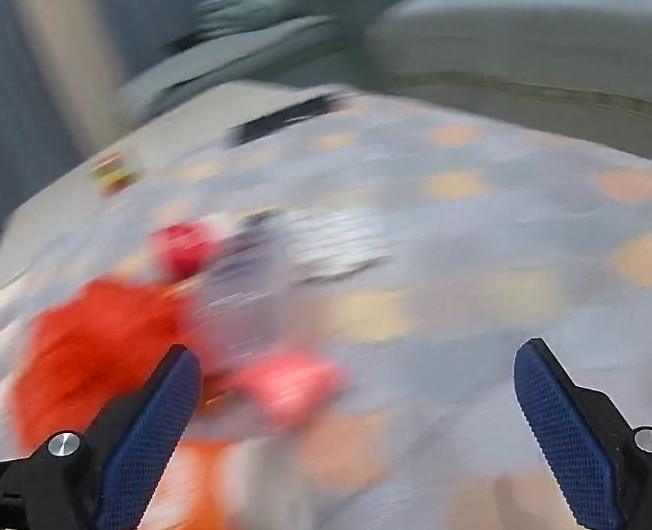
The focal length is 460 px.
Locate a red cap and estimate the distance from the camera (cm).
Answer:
[184, 246], 37.1 cm

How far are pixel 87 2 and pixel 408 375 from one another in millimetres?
2359

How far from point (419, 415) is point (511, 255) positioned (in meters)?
0.125

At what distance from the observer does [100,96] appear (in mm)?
1964

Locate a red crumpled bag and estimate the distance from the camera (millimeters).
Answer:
(91, 361), 230 millimeters

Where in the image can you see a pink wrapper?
(292, 379)

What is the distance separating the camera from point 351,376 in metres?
0.251

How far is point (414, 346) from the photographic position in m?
0.250

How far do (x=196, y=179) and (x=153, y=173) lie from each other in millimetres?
181

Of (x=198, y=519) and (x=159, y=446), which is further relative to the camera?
(x=198, y=519)

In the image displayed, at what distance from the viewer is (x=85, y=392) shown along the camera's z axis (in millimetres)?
218

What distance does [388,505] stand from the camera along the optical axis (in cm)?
18.3

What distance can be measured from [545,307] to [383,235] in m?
0.143

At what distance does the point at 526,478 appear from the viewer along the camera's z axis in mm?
168

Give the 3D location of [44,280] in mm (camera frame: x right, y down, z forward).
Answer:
(-370, 27, 519)

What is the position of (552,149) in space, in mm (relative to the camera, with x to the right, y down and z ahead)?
(195, -97, 351)

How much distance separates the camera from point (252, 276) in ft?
0.746

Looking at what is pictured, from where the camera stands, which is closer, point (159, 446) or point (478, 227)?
point (159, 446)

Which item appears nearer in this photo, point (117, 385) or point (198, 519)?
point (198, 519)

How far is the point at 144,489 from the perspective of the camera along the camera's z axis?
0.079 metres
